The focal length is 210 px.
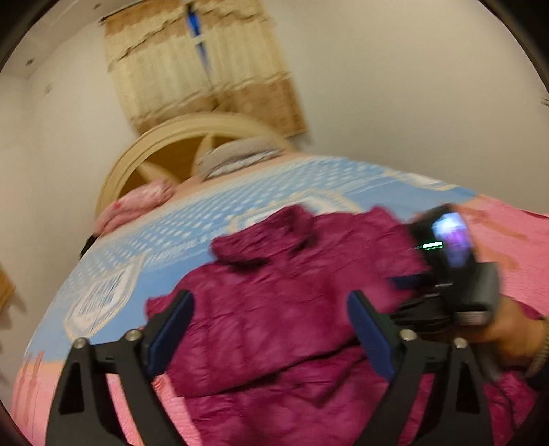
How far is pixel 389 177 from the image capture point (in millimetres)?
632

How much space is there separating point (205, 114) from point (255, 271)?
5.136 feet

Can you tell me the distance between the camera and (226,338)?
0.738 ft

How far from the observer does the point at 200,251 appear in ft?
1.70

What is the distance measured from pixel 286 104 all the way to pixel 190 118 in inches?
32.70

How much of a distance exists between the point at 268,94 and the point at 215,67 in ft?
1.70

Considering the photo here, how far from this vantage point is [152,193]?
3.603ft

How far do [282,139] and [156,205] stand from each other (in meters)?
1.17

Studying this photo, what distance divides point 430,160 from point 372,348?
1628 mm

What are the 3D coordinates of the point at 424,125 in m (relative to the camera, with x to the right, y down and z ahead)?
(1.077, -0.752, 1.013)

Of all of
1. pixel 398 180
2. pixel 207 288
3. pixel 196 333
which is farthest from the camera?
pixel 398 180

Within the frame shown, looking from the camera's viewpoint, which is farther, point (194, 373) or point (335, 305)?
point (335, 305)

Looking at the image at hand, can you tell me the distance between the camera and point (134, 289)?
1.397 feet

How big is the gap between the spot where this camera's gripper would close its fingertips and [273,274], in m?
0.22

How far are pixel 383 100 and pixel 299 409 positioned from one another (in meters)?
1.82

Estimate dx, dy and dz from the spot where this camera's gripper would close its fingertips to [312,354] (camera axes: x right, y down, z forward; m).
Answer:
(0.046, 0.090, 0.059)

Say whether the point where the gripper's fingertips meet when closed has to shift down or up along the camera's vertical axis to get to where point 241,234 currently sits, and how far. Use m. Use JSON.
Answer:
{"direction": "up", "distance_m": 0.035}

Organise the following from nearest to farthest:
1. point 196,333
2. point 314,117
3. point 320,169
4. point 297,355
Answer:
point 297,355, point 196,333, point 320,169, point 314,117

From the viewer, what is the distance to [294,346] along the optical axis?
0.680 ft

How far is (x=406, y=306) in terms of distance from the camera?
0.569 ft

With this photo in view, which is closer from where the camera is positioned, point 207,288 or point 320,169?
point 207,288

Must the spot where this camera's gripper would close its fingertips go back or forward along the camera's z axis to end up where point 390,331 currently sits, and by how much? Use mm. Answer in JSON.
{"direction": "back", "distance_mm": 59}

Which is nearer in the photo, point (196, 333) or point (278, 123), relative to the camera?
point (196, 333)

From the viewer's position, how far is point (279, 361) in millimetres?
192

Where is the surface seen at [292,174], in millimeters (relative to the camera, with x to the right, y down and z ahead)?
(107, -270, 931)

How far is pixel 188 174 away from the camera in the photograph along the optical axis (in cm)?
157.5

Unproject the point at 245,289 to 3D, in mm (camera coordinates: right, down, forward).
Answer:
(-35, 85, 316)
